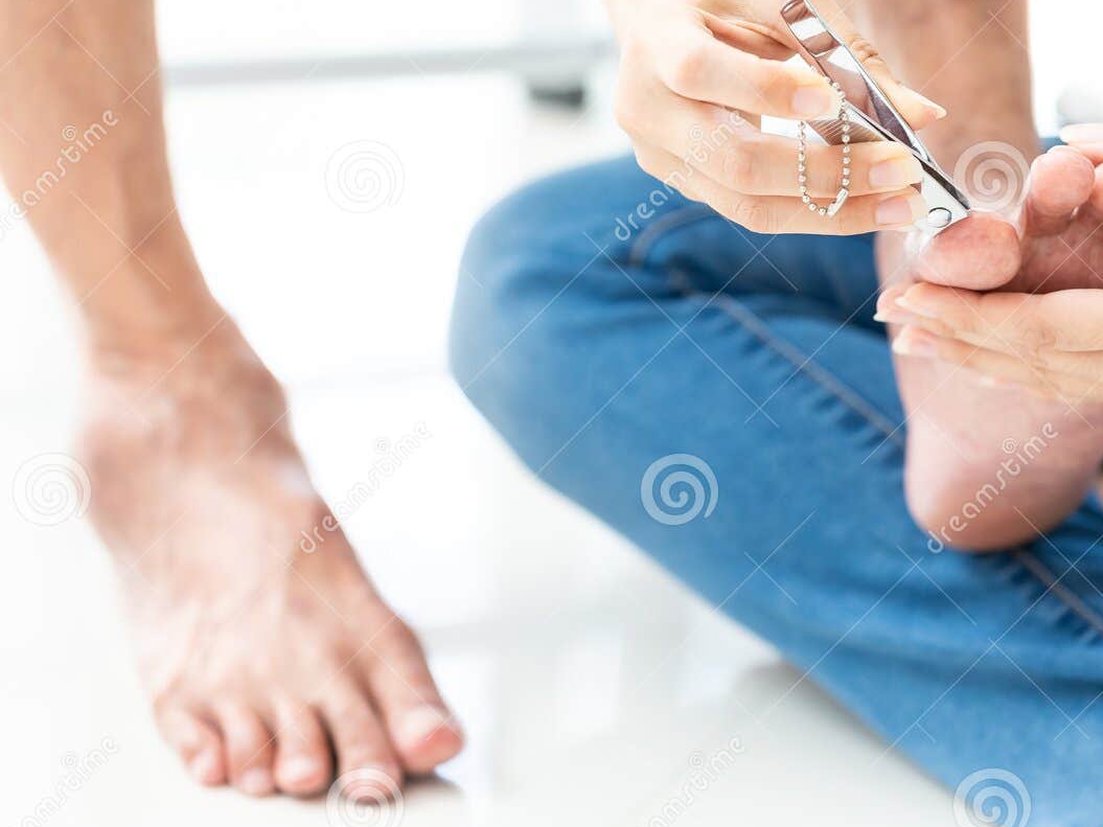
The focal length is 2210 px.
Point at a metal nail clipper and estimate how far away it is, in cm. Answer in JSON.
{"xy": [867, 110], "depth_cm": 64.2}
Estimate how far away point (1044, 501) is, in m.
0.77
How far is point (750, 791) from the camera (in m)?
0.76
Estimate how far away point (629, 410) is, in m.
0.80
